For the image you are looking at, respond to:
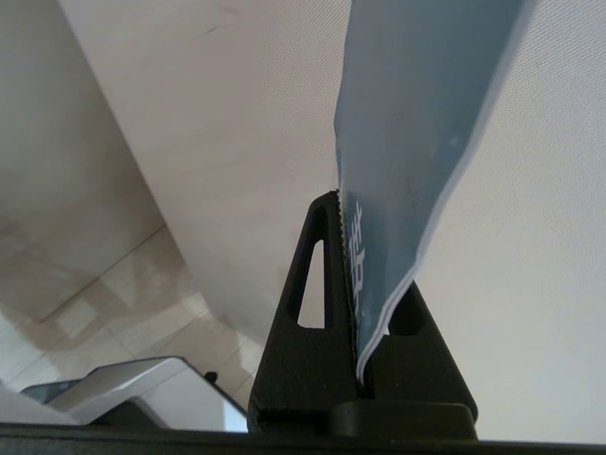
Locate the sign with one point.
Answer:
[408, 127]

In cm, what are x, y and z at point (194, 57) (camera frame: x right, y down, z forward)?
(-8.1, -12.6, 30.0)

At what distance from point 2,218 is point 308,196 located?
711 mm

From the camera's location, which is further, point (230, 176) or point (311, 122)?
point (230, 176)

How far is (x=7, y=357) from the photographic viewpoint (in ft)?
3.230

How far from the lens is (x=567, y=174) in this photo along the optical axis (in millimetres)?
194

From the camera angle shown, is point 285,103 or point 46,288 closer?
point 285,103

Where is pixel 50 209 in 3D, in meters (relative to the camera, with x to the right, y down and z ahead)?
(-0.525, -0.037, 0.834)

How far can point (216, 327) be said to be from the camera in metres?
0.994

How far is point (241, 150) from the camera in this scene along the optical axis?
0.363 meters

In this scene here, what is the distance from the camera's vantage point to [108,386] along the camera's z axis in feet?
2.317

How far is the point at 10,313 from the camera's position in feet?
3.378

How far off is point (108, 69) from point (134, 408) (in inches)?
23.75

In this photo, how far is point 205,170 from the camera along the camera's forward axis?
430mm

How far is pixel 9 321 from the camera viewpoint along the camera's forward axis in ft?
3.349

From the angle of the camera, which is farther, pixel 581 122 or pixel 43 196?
pixel 43 196

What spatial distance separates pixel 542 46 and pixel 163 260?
1.044m

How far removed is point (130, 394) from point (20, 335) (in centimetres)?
48.9
